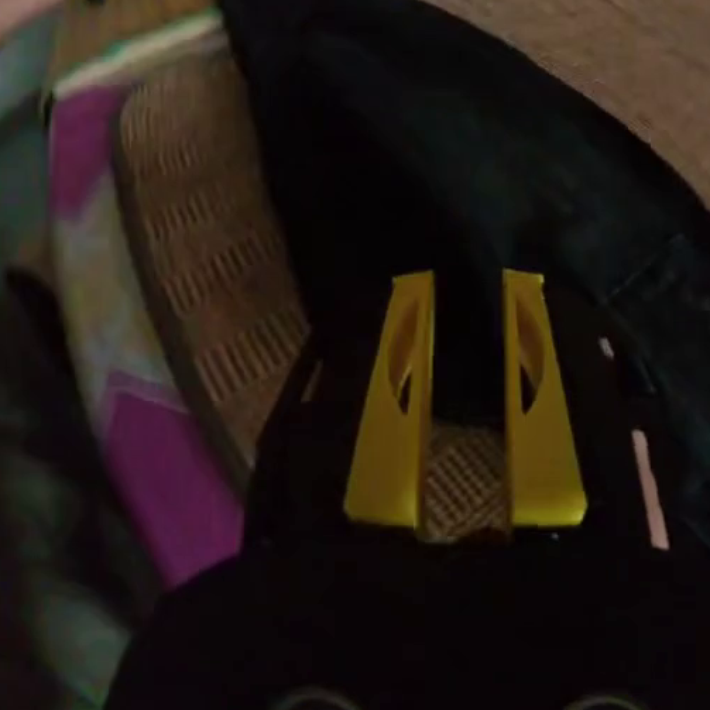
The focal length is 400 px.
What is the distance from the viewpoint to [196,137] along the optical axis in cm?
34.0

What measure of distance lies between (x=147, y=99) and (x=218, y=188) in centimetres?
18.7

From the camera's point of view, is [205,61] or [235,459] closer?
[235,459]

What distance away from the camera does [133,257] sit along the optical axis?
30.7 centimetres

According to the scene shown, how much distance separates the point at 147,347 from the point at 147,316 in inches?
0.94

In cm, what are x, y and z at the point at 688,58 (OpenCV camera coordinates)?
(52.6, -48.4, 37.4)

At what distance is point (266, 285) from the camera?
0.28m

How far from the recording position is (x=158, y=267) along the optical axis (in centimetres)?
29.6

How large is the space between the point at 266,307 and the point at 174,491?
0.14 meters

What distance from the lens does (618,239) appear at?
23.7 centimetres

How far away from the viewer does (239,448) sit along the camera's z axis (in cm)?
24.9

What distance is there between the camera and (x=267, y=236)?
0.30 meters

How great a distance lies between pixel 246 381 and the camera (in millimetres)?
262

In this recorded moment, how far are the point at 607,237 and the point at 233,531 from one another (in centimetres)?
31.9

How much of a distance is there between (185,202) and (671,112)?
555mm

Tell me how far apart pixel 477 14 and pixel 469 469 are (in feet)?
1.84

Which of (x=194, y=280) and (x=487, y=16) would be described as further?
(x=487, y=16)

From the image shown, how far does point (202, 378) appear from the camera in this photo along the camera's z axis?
26.5 cm

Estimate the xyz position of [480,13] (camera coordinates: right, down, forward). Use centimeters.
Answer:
(14.4, -46.7, 40.0)

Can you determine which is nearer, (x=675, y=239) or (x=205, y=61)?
(x=675, y=239)

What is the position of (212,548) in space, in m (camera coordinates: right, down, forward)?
(-0.094, 0.121, 0.239)
